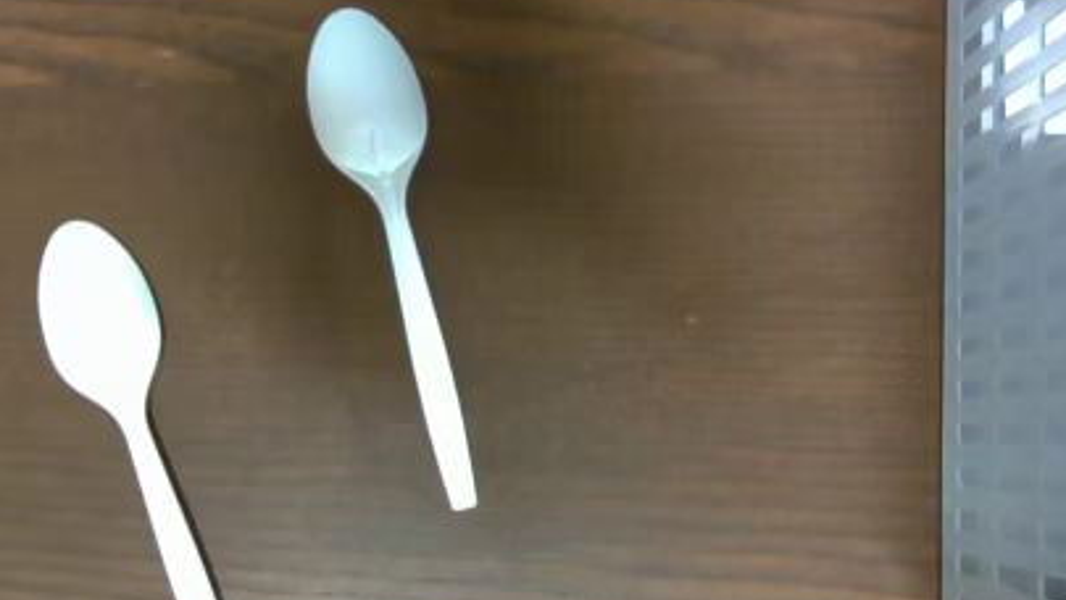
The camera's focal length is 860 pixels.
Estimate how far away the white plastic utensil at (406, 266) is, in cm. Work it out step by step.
True size ≈ 16.9 cm
Opposite edges: (342, 9), (467, 509)
Apparent size = √((467 − 342)² + (509 − 9)²) = 515 px
Depth = focal length × true size ÷ apparent size = 860 × 16.9 ÷ 515 = 28.2 cm
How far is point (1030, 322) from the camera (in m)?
0.226
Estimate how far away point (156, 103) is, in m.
0.282
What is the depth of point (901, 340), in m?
0.275
